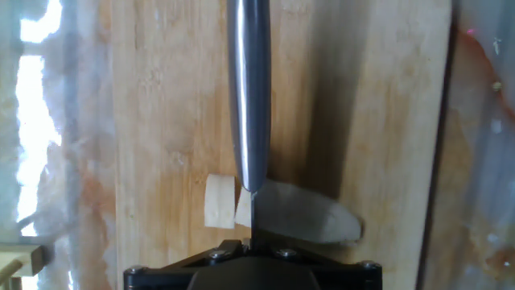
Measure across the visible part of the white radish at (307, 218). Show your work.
True size ~ 3.6 cm
Opposite edges: (302, 240), (314, 192)
Size in pixels = sqrt((314 - 302)**2 + (240 - 192)**2) = 49 px
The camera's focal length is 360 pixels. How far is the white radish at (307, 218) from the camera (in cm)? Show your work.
Distance from the camera = focal length * true size / size in pixels = 360 * 3.6 / 49 = 26.4 cm
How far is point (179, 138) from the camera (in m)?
0.266
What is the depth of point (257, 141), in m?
0.151
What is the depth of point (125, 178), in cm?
27.2
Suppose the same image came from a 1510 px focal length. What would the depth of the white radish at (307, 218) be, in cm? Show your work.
Distance from the camera = focal length * true size / size in pixels = 1510 * 3.6 / 49 = 110.9 cm
